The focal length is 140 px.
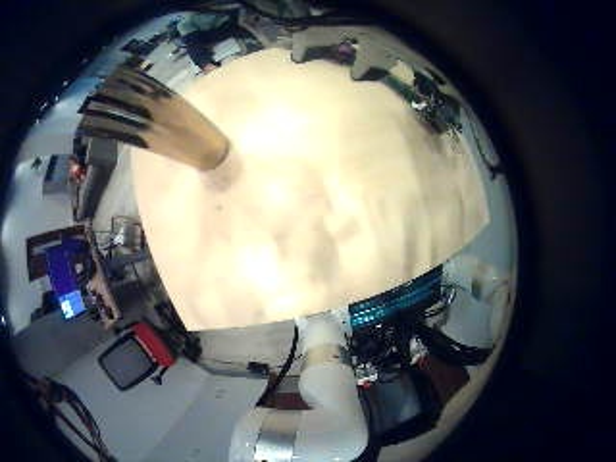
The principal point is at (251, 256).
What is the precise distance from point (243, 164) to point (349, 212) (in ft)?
0.764

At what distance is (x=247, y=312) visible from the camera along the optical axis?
34.4cm

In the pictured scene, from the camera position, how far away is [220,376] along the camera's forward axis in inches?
58.42

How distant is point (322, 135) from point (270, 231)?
227mm

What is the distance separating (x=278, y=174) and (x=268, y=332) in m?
1.286

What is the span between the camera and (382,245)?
224 mm

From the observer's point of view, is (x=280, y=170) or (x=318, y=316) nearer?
(x=280, y=170)

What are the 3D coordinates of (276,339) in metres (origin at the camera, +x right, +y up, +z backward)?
(0.200, -0.777, -1.215)

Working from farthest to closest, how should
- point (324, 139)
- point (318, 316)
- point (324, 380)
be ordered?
point (318, 316) > point (324, 139) > point (324, 380)

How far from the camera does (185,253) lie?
36.1 centimetres

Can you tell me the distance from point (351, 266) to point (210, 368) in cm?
217.8

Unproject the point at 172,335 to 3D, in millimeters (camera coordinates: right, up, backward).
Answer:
(-938, -909, -1367)

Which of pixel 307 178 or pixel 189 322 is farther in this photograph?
pixel 189 322

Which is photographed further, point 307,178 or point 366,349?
point 366,349

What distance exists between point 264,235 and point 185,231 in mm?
207

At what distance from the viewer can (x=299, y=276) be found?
0.287 meters

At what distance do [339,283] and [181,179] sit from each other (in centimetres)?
44.5

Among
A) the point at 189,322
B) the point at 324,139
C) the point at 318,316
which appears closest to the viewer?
the point at 324,139

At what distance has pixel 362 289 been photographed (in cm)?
25.2

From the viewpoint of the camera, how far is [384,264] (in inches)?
9.00

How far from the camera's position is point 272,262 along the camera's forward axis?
0.298 meters

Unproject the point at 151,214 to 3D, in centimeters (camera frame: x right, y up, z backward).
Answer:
(-31.9, 12.9, -37.5)

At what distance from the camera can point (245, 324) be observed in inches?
13.93
